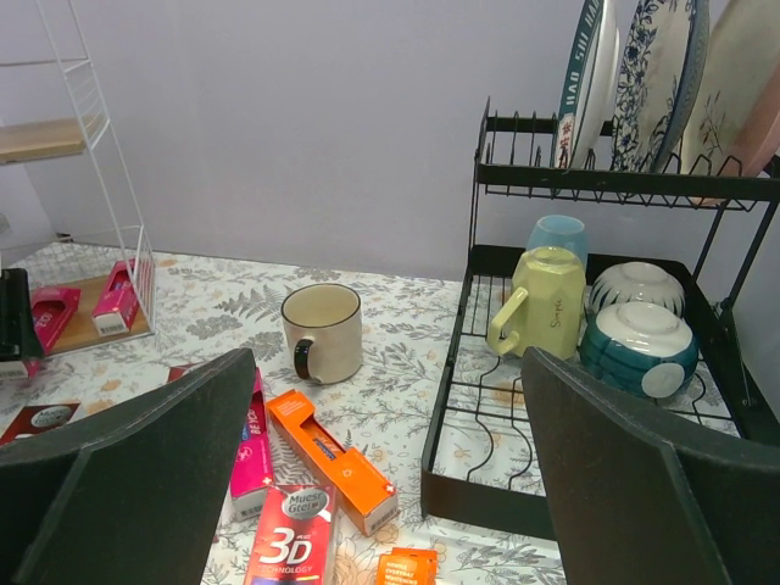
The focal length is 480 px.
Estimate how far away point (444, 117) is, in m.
0.63
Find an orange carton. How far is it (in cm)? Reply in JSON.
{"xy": [367, 494], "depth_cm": 39.0}
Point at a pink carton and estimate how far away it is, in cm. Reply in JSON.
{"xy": [115, 311], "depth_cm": 60.4}
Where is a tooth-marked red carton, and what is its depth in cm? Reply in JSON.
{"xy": [294, 551], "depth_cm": 34.6}
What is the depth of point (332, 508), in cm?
37.4
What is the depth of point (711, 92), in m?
0.48
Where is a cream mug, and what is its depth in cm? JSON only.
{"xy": [321, 313], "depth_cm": 56.2}
